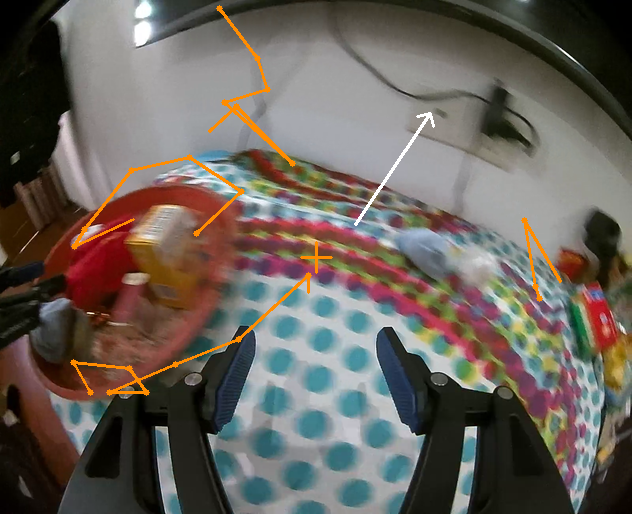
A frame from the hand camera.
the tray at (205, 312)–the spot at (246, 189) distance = 0.246 m
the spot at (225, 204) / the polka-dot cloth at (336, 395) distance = 0.236 m
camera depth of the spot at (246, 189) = 0.359 m
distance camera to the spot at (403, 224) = 0.324 m
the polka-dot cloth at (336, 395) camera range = 0.172 m
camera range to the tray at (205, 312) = 0.171 m
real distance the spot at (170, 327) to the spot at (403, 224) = 0.312 m
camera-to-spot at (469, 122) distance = 0.244 m
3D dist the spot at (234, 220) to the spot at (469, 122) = 0.340 m
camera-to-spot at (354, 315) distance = 0.225 m
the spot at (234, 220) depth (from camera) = 0.250 m
